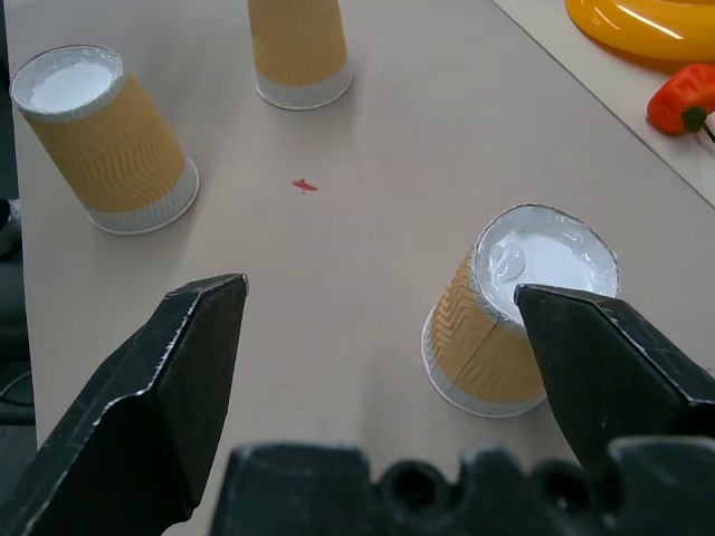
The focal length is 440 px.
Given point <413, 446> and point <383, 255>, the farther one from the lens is point <383, 255>.
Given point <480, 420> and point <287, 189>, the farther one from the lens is point <287, 189>.
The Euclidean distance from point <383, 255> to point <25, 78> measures 20.3 cm.
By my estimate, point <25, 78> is 21.3 cm from the camera.
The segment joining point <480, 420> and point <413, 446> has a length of 3.5 cm.
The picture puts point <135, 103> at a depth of 22.4 cm.
